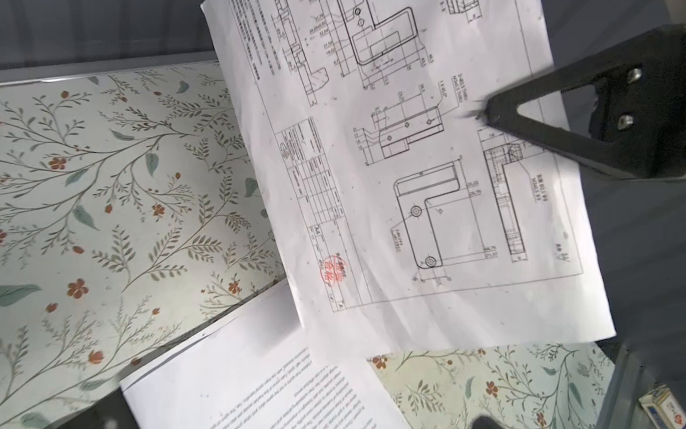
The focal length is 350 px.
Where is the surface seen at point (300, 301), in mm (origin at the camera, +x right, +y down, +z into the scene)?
(-37, 69, 290)

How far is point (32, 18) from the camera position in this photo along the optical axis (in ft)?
1.18

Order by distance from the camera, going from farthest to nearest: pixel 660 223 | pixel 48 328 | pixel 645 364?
1. pixel 645 364
2. pixel 660 223
3. pixel 48 328

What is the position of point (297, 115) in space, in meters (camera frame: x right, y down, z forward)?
(-0.036, -0.069, 0.271)

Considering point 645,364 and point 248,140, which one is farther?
point 645,364

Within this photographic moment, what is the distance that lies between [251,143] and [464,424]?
0.38 meters

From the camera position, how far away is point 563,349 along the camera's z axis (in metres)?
0.57

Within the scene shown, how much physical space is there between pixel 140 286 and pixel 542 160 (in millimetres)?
331

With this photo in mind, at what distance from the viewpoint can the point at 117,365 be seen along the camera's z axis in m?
0.27

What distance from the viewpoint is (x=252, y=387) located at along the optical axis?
1.019 ft

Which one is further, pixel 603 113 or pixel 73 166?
pixel 73 166

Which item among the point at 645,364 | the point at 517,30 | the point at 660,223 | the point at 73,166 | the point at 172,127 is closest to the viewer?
the point at 517,30

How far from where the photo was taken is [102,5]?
40.3 centimetres

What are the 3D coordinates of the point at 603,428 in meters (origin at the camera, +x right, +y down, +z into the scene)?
(0.353, 0.277, 0.527)

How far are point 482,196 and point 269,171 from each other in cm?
15.5

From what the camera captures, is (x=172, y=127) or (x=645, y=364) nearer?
(x=172, y=127)

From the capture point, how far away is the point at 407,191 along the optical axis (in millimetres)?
253

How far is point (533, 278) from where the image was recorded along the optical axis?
0.770ft

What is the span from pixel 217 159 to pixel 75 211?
168 millimetres

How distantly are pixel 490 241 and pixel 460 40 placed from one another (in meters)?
0.12

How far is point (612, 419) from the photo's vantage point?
54.7 cm

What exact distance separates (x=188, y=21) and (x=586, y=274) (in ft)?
1.78

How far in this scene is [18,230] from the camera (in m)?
0.28
